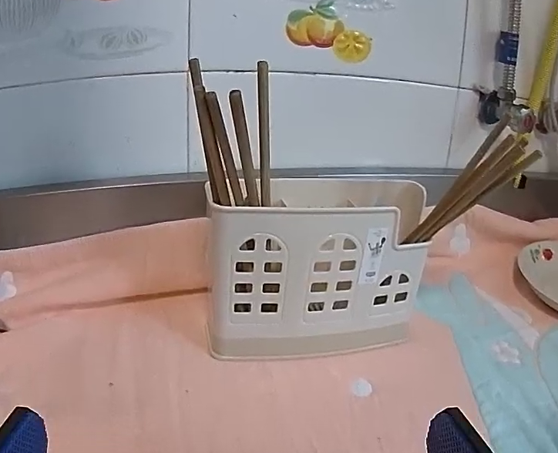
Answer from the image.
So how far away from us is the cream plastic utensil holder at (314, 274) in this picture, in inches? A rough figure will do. 15 inches
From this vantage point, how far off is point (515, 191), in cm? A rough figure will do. 62 centimetres
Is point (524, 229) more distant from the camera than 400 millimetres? yes
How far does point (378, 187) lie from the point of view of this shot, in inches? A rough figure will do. 17 inches
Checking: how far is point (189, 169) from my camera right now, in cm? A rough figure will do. 50 centimetres
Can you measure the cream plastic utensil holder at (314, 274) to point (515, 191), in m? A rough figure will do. 0.40 metres
